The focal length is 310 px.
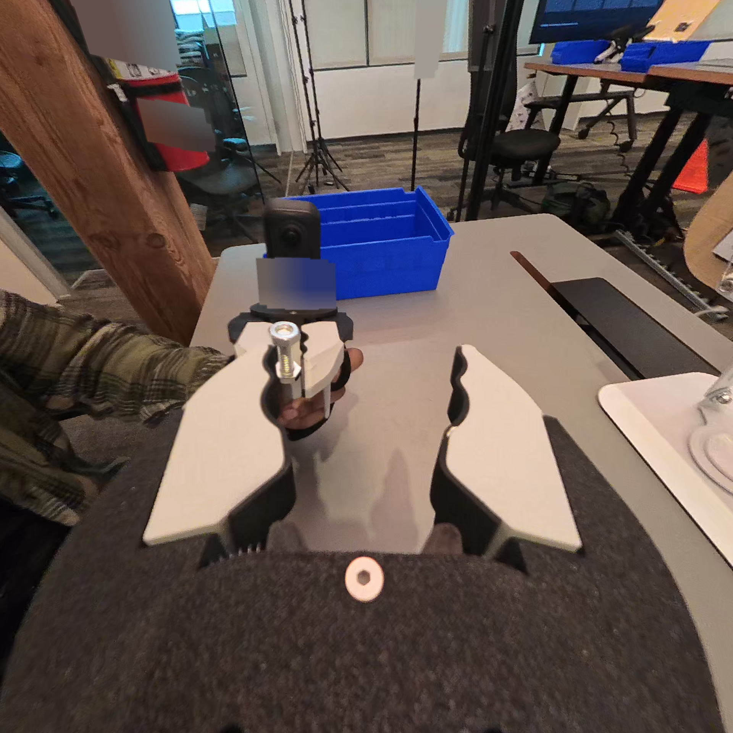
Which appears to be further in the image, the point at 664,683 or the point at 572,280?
the point at 572,280

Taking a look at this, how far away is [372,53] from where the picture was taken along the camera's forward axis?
12.430ft

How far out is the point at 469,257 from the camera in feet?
1.993

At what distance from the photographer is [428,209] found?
21.67 inches

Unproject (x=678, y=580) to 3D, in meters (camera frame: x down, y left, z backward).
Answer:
(0.172, -0.251, -0.248)

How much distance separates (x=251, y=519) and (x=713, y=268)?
40.7 cm

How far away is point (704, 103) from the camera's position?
1361 millimetres

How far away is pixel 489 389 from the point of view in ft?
0.322

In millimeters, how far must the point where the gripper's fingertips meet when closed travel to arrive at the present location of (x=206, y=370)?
235

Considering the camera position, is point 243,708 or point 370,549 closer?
point 243,708

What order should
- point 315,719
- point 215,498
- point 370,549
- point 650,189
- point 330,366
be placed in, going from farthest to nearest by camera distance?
point 650,189 → point 370,549 → point 330,366 → point 215,498 → point 315,719

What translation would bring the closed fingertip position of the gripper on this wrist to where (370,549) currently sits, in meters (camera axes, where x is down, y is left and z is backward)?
(0.171, -0.003, -0.128)

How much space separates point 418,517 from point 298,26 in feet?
16.521

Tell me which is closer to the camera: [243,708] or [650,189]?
[243,708]

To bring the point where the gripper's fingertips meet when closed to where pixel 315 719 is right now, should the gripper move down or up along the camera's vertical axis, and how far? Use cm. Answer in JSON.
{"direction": "down", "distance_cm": 5.1}

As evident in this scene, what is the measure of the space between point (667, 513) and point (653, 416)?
0.364 ft

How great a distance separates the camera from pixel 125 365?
348mm

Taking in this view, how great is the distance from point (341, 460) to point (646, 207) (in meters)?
2.646

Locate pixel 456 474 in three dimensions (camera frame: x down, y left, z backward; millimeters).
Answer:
(25, -21, -71)

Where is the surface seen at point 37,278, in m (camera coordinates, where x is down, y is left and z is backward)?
(-0.506, 1.891, -1.768)

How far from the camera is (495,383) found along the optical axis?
0.332 feet

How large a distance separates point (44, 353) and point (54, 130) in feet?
1.507

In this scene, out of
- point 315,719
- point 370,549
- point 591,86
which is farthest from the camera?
point 591,86

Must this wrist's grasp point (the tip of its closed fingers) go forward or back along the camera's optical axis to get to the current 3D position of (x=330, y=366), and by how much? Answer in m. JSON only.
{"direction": "forward", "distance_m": 0.041}

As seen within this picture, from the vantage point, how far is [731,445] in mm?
311

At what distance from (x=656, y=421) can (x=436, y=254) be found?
0.344 m

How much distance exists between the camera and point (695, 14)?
1.660 metres
